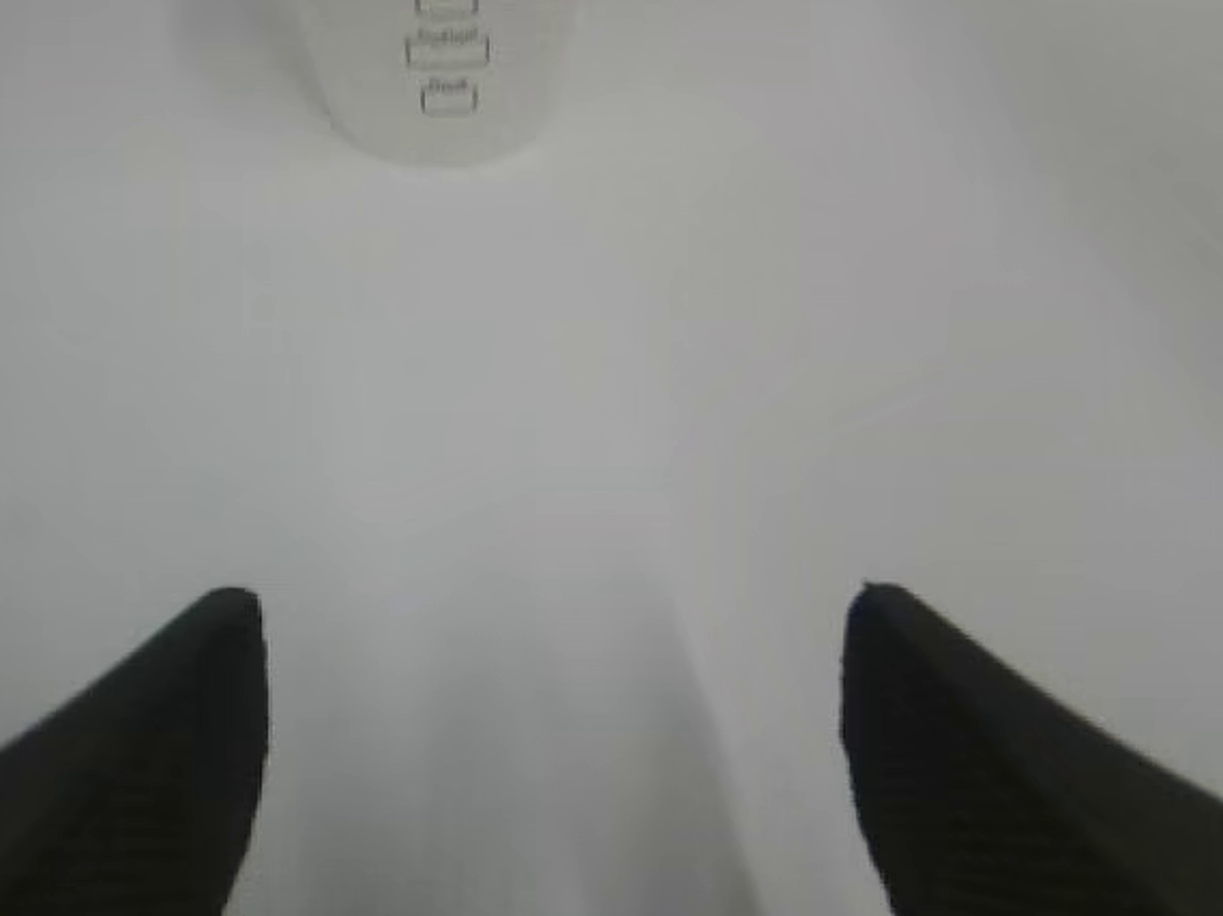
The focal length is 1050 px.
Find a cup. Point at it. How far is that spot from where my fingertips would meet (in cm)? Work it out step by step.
Where the fingertips would meet: pixel (556, 665), depth ≈ 12.0 cm
Cup: pixel (434, 13), depth ≈ 21.1 cm
Forward = object depth - fingertip depth = 21.1 - 12.0 = 9.1 cm
Right of the fingertips ≈ -2.3 cm
Down from the fingertips ≈ -10.6 cm
Total distance = √(forward² + right² + down²) = √(9.1² + (-2.3)² + (-10.6)²) = 14.2 cm
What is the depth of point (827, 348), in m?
0.22
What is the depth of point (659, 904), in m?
0.15
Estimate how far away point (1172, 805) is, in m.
0.07
